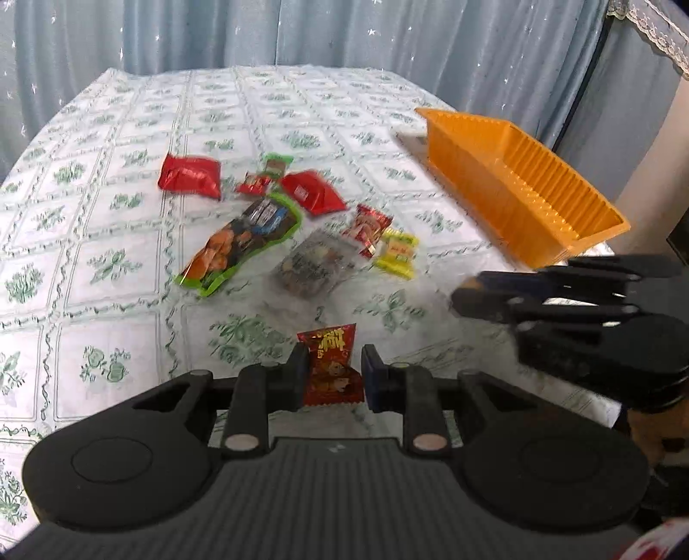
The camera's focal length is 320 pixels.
> So how far is the pale blue curtain near x=345, y=34 from the flat red pouch near x=312, y=191?
A. 0.323 metres
B. 0.701 metres
C. 1.033 metres
D. 0.476 metres
B.
> Measure the straight-line distance from the small red-and-white packet near x=370, y=228 to the long green-edged packet near x=242, y=244.
A. 0.375 metres
B. 0.201 metres
C. 0.108 metres
D. 0.699 metres
C.
> State how much farther from the camera the small red-and-white packet near x=370, y=228 is than the green-and-white floral cloth near x=128, y=267.
A. 0.094 metres
B. 0.056 metres
C. 0.157 metres
B.
> Estimate depth: the pale blue curtain near x=345, y=34.
A. 0.693 metres
B. 1.235 metres
A.
> Please give distance of point x=81, y=377 from the green-and-white floral cloth near x=128, y=267.
A. 0.135 metres
B. 0.096 metres
C. 0.191 metres
B.
> please estimate depth for the yellow packet near x=397, y=255
A. 0.257 metres
B. 0.034 metres
C. 0.131 metres
D. 0.067 metres
A.
